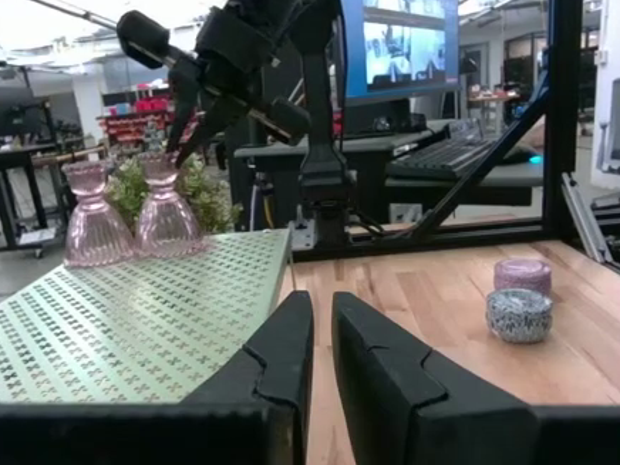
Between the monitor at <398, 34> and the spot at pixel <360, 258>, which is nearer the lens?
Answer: That would be the spot at pixel <360, 258>.
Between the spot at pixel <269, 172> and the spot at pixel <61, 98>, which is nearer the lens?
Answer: That would be the spot at pixel <269, 172>.
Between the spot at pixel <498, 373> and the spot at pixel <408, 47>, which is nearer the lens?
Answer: That would be the spot at pixel <498, 373>.
